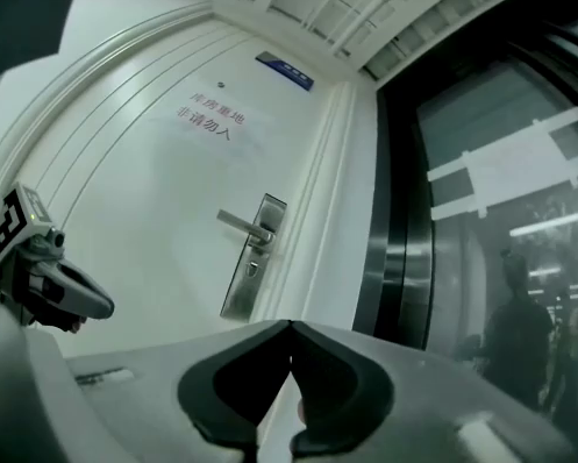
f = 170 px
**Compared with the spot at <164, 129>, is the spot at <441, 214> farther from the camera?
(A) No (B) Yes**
B

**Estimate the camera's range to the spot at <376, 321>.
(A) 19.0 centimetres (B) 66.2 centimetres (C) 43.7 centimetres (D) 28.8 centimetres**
C

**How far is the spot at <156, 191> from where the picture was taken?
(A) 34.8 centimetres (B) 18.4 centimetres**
A

